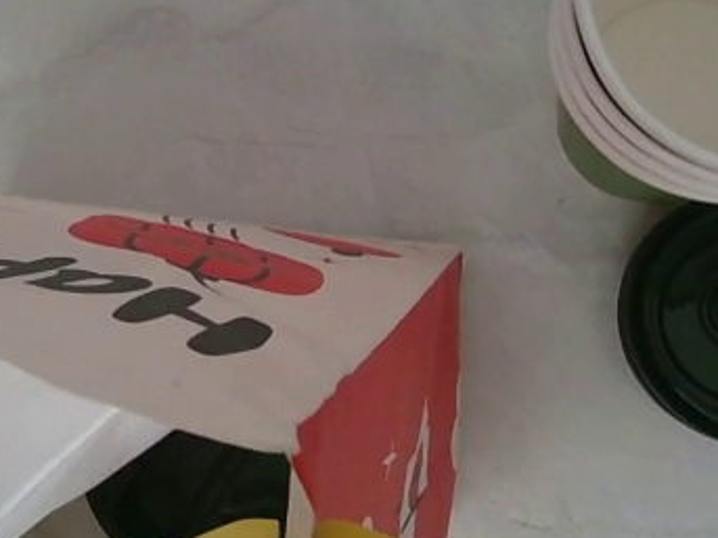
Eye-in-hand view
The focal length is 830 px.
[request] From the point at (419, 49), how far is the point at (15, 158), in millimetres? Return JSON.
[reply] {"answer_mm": 187}
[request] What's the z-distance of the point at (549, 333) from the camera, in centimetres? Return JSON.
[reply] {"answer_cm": 33.0}
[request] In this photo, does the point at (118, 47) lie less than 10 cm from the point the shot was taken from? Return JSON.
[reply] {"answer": false}
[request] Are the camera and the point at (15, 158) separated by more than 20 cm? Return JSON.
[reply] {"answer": true}
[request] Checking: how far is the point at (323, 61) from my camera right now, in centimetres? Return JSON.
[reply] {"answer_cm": 34.6}
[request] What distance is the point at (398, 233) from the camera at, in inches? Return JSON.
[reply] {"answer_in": 13.3}
